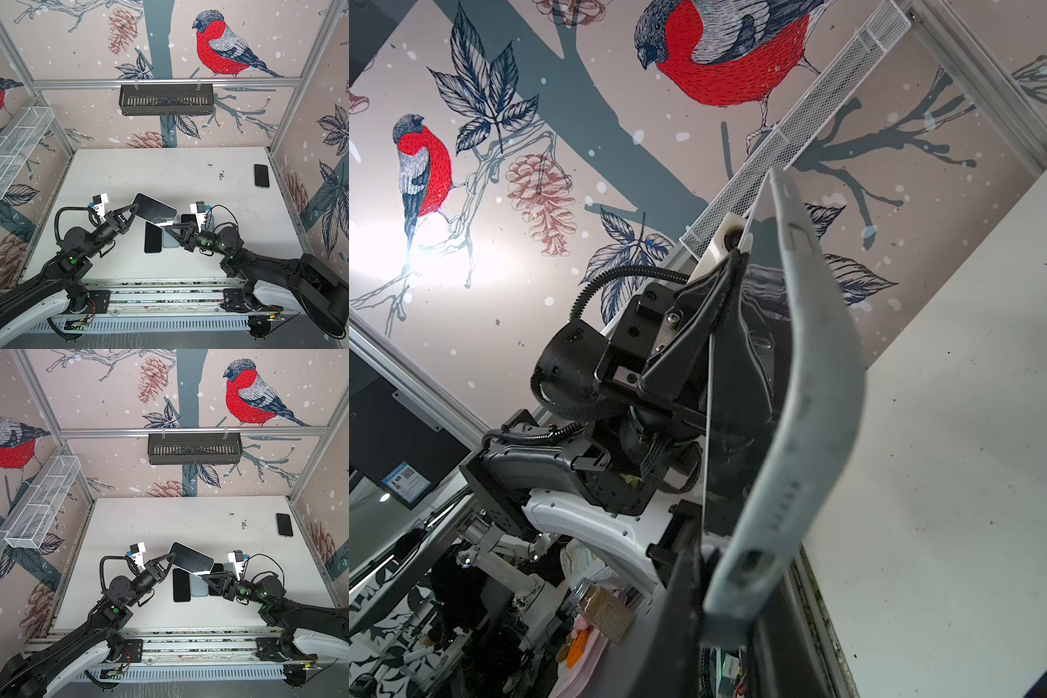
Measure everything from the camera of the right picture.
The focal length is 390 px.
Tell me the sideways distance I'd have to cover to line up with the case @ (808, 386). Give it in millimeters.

13 right

